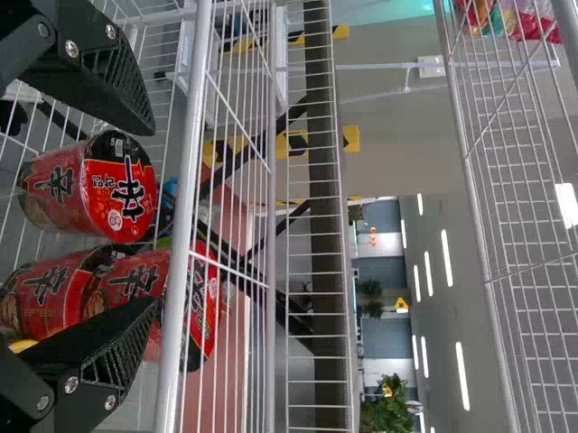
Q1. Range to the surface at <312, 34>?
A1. 57 cm, roughly.

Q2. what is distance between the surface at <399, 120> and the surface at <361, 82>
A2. About 28 cm.

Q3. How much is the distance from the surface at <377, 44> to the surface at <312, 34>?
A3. Roughly 136 cm in a straight line.

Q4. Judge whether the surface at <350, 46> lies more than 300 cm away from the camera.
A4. No.

